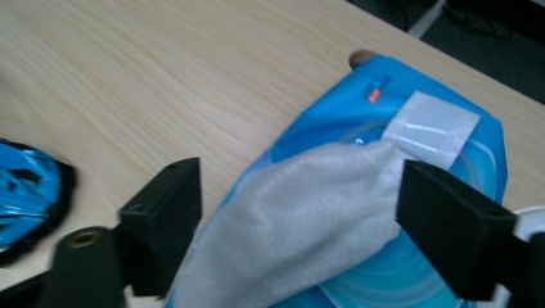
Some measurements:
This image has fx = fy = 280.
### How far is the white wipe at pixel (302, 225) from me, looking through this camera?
115 mm

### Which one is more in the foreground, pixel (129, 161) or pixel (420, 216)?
Pixel (420, 216)

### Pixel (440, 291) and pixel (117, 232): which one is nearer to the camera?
Pixel (117, 232)

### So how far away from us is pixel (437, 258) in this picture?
76 mm

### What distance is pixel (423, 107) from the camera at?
164 mm

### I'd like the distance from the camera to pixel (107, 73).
244 mm

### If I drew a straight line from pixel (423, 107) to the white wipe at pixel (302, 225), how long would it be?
107 mm

